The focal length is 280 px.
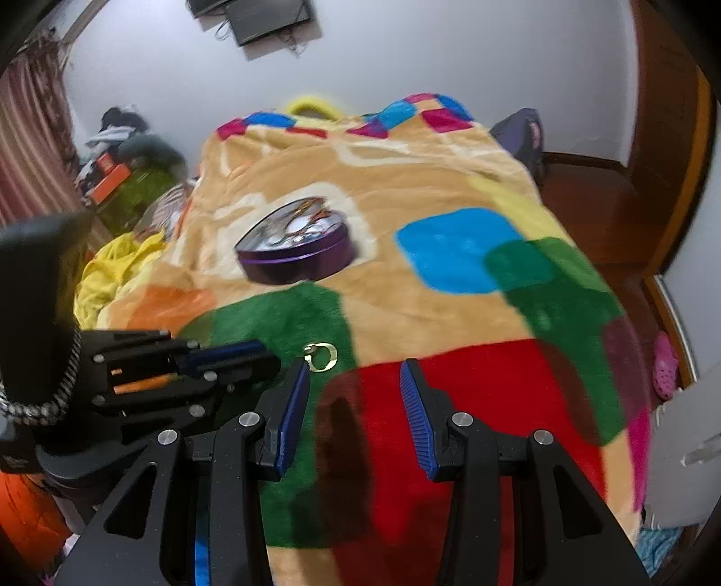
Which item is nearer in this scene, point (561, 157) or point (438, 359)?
point (438, 359)

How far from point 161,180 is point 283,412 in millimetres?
1973

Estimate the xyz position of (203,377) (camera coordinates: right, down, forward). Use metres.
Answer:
(-0.074, 0.039, 0.121)

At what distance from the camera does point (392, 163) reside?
0.32m

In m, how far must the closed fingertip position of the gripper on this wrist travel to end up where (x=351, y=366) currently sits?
0.03

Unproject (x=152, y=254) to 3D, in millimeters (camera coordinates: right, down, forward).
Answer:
(-476, -105, 538)

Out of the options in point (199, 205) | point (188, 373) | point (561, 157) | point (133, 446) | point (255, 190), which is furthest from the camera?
point (561, 157)

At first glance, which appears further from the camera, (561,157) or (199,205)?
(561,157)

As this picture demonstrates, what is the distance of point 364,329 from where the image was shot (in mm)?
165

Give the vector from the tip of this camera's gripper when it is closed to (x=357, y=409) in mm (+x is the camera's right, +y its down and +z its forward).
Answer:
(2, 22, 10)

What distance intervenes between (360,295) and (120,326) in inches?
8.92

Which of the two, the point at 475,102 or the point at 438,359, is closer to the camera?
the point at 438,359

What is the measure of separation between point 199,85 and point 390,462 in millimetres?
1811

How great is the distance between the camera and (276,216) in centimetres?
26.4

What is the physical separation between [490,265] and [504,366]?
3.27 inches

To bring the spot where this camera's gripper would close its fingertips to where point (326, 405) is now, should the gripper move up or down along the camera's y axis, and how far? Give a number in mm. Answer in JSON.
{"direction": "down", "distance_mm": 23}

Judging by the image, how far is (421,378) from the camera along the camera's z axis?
0.10 meters

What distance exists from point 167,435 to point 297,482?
0.272ft

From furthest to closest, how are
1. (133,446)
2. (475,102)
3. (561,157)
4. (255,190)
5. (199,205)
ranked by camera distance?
1. (561,157)
2. (475,102)
3. (199,205)
4. (255,190)
5. (133,446)

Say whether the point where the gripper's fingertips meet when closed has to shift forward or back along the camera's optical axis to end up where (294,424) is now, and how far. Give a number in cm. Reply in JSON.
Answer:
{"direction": "back", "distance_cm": 4.4}

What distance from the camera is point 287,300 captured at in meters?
0.21

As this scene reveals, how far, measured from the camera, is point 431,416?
7.9 centimetres

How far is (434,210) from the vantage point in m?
0.24

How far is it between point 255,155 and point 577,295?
0.65m

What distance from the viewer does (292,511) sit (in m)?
0.11

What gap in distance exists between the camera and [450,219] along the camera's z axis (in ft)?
0.74

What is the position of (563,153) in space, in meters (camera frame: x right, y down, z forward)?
(1.314, -0.899, 1.174)
